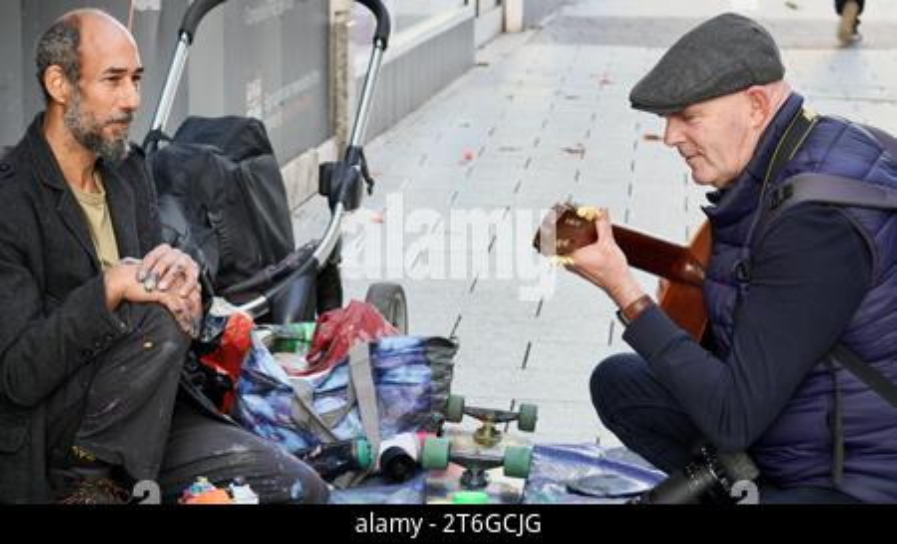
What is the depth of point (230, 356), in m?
4.996
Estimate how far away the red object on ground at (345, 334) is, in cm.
528.5
